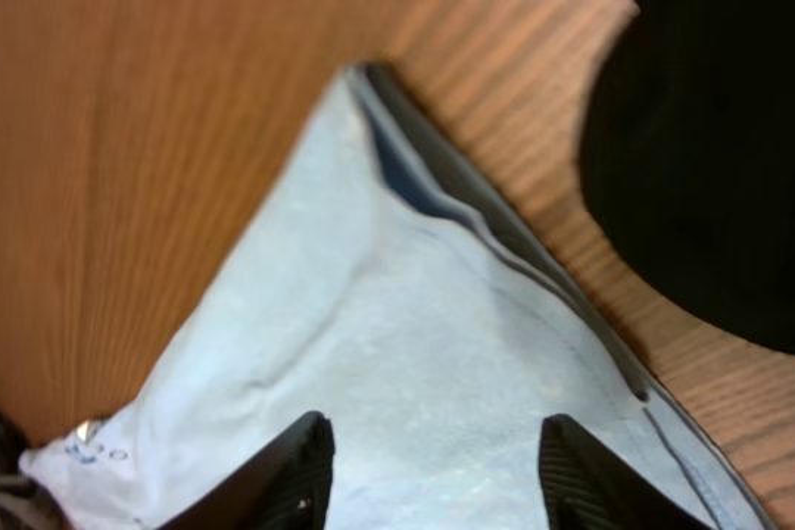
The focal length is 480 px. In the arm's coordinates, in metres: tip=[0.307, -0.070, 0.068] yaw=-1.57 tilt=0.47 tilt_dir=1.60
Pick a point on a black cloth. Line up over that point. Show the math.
Black cloth: at (735, 58)
Going straight down, the gripper lands at: (536, 289)
Gap right in the picture ≈ 0.039 m
Gap up in the picture ≈ 0.069 m
Picture right, in the arm's axes = (cos(yaw), sin(yaw)) = (cos(-1.57), sin(-1.57)) = (0.001, -1.000)
Picture up, in the arm's axes = (-sin(yaw), cos(yaw)) = (1.000, 0.001)
Move = gap right * picture right + gap up * picture up = 0.039 * (0.001, -1.000) + 0.069 * (1.000, 0.001) = (0.069, -0.039) m
Goal = tip + move = (0.307, -0.070) + (0.069, -0.039) = (0.376, -0.109) m
Distance to move = sqrt(0.069^2 + (-0.039)^2) = 0.079 m
Already lined up (within 0.02 m)? 0.079 >= 0.02, so no
